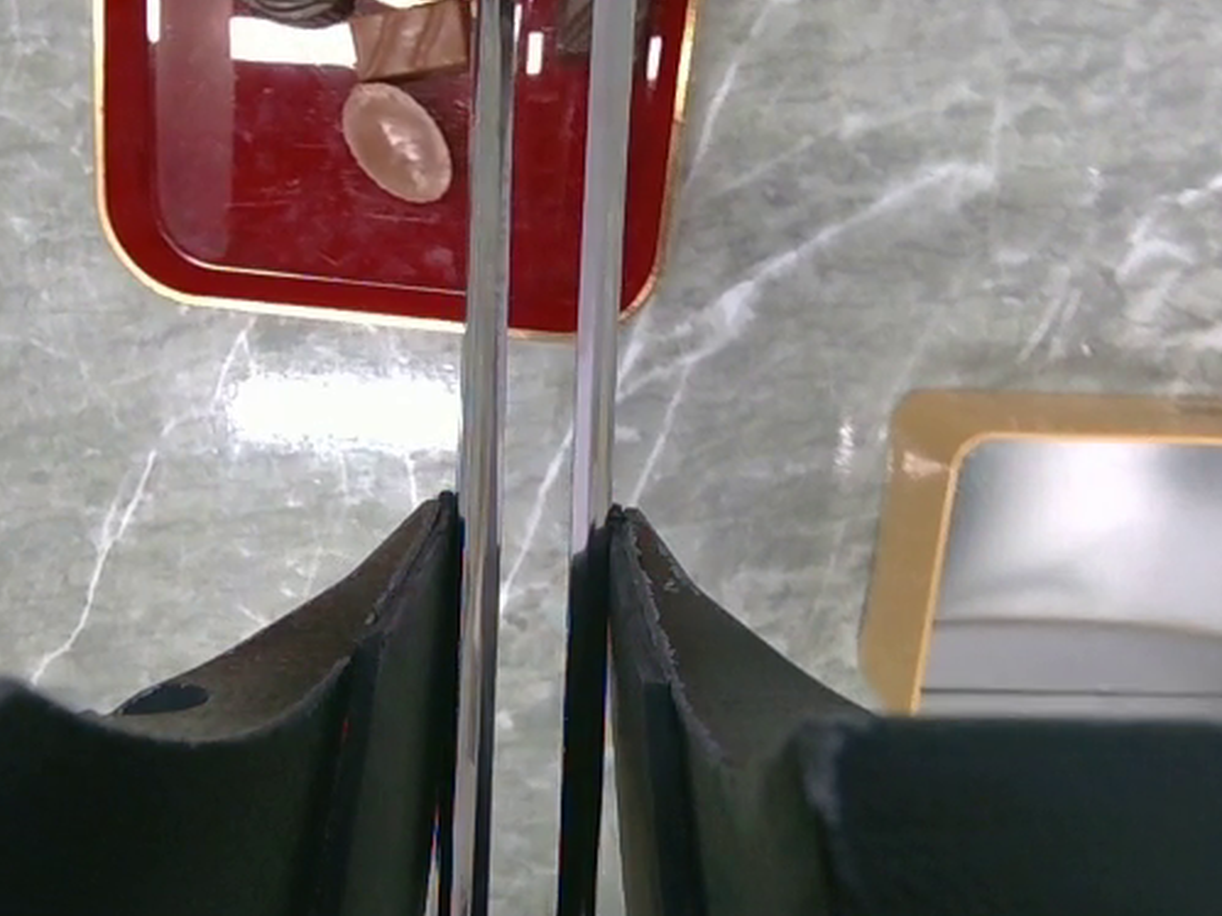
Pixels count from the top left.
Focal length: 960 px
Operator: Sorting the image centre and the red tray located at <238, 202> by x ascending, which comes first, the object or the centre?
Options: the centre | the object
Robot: the object
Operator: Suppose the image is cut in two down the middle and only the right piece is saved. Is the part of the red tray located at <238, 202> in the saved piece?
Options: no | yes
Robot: no
